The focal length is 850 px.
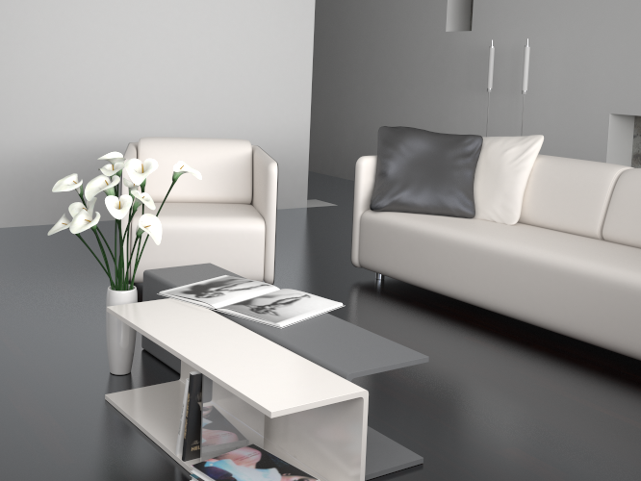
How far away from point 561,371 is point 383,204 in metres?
1.42

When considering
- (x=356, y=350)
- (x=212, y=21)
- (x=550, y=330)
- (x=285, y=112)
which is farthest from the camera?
(x=285, y=112)

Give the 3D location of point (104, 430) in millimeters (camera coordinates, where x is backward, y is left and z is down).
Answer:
(-2616, 659, 575)

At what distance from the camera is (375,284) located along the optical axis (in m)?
4.55

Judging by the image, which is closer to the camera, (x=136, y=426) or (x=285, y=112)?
(x=136, y=426)

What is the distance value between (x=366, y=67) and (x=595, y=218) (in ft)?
15.1

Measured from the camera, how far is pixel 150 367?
10.4 feet

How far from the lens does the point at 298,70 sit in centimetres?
659

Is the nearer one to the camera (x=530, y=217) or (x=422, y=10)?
(x=530, y=217)

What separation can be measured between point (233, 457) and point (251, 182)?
2.45 m

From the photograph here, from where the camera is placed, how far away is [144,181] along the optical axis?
9.33 feet

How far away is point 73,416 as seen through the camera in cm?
270

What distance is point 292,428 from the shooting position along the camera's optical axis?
8.13ft

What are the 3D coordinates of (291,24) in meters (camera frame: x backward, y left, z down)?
(-6.47, 0.22, -1.68)

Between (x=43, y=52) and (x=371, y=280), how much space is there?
2674 millimetres

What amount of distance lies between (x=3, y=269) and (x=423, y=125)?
4387 mm

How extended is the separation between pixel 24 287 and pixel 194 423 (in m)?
2.07

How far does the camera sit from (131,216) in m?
2.87

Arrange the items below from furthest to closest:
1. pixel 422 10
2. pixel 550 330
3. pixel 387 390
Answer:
pixel 422 10 → pixel 550 330 → pixel 387 390

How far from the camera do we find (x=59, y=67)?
5496 mm

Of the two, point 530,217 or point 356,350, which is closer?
point 356,350

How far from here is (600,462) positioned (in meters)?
2.64

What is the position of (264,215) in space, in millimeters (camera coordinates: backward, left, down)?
(-4188, 279, -122)
